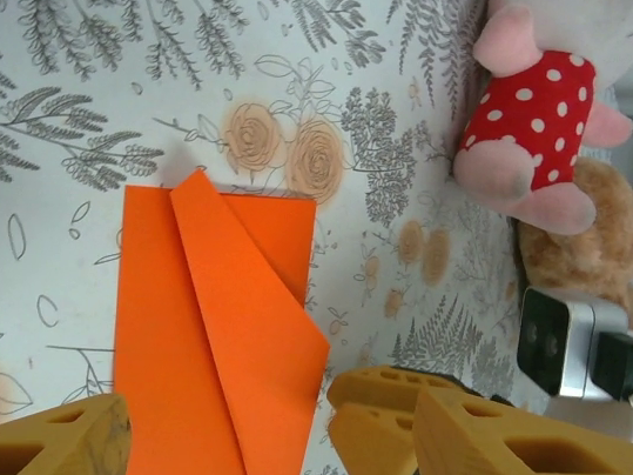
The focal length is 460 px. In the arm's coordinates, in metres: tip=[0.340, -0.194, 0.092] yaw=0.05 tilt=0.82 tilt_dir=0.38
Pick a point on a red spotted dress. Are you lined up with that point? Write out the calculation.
Red spotted dress: pixel (537, 108)
Where the gripper would land if lowered straight down: (93, 315)
Gap right in the picture ≈ 0.250 m
Gap up in the picture ≈ 0.071 m
Picture right, in the arm's axes = (cos(yaw), sin(yaw)) = (cos(0.05), sin(0.05)) = (0.999, 0.050)
Picture up, in the arm's axes = (-sin(yaw), cos(yaw)) = (-0.050, 0.999)
Move = gap right · picture right + gap up · picture up = 0.250 · (0.999, 0.050) + 0.071 · (-0.050, 0.999) = (0.246, 0.083) m
Goal = tip + move = (0.340, -0.194) + (0.246, 0.083) = (0.586, -0.111) m
Length of the move = √(0.246² + 0.083²) = 0.260 m
Lined up (within 0.02 m)? 0.260 ≥ 0.02, so no
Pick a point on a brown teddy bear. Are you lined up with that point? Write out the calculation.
Brown teddy bear: pixel (597, 261)
Where the gripper would land if lowered straight down: (93, 315)
Gap right in the picture ≈ 0.359 m
Gap up in the picture ≈ -0.039 m (measured in the arm's xy plane; from this camera angle, the point appears above the landing spot)
Picture right, in the arm's axes = (cos(yaw), sin(yaw)) = (cos(0.05), sin(0.05)) = (0.999, 0.050)
Picture up, in the arm's axes = (-sin(yaw), cos(yaw)) = (-0.050, 0.999)
Move = gap right · picture right + gap up · picture up = 0.359 · (0.999, 0.050) + (-0.039) · (-0.050, 0.999) = (0.361, -0.021) m
Goal = tip + move = (0.340, -0.194) + (0.361, -0.021) = (0.701, -0.215) m
Length of the move = √(0.361² + (-0.021)²) = 0.362 m
Lined up (within 0.02 m)? 0.362 ≥ 0.02, so no
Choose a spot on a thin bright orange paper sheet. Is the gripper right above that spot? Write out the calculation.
Thin bright orange paper sheet: pixel (221, 352)
Where the gripper would land if lowered straight down: (93, 315)
Gap right in the picture ≈ 0.048 m
Gap up in the picture ≈ -0.027 m
Picture right, in the arm's axes = (cos(yaw), sin(yaw)) = (cos(0.05), sin(0.05)) = (0.999, 0.050)
Picture up, in the arm's axes = (-sin(yaw), cos(yaw)) = (-0.050, 0.999)
Move = gap right · picture right + gap up · picture up = 0.048 · (0.999, 0.050) + (-0.027) · (-0.050, 0.999) = (0.049, -0.025) m
Goal = tip + move = (0.340, -0.194) + (0.049, -0.025) = (0.389, -0.219) m
Length of the move = √(0.049² + (-0.025)²) = 0.055 m
Lined up (within 0.02 m)? 0.055 ≥ 0.02, so no
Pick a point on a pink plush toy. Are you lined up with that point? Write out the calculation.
Pink plush toy: pixel (560, 40)
Where the gripper would land if lowered straight down: (93, 315)
Gap right in the picture ≈ 0.268 m
Gap up in the picture ≈ 0.110 m
Picture right, in the arm's axes = (cos(yaw), sin(yaw)) = (cos(0.05), sin(0.05)) = (0.999, 0.050)
Picture up, in the arm's axes = (-sin(yaw), cos(yaw)) = (-0.050, 0.999)
Move = gap right · picture right + gap up · picture up = 0.268 · (0.999, 0.050) + 0.110 · (-0.050, 0.999) = (0.262, 0.123) m
Goal = tip + move = (0.340, -0.194) + (0.262, 0.123) = (0.602, -0.071) m
Length of the move = √(0.262² + 0.123²) = 0.289 m
Lined up (within 0.02 m)? 0.289 ≥ 0.02, so no
